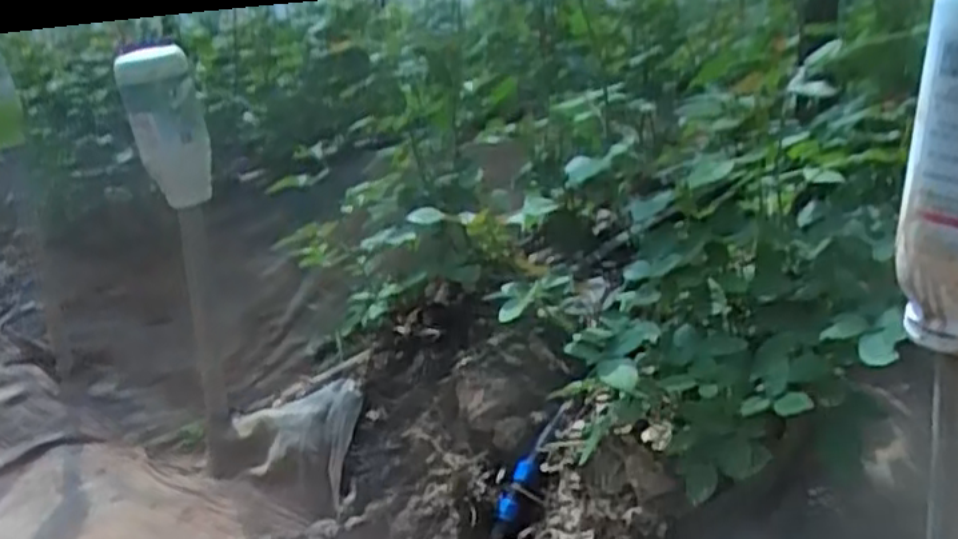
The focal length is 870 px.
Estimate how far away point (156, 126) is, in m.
0.912
